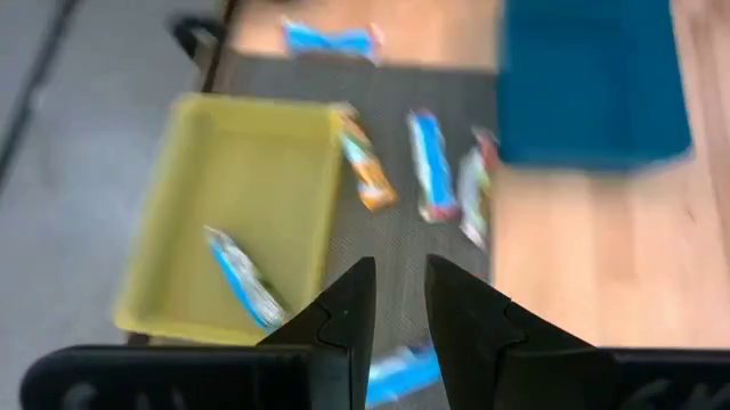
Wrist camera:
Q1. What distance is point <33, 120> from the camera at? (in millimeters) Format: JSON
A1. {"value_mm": 1605}

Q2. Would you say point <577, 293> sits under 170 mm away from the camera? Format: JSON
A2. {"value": false}

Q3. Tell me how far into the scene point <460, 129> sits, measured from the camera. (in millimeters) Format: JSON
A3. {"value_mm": 461}

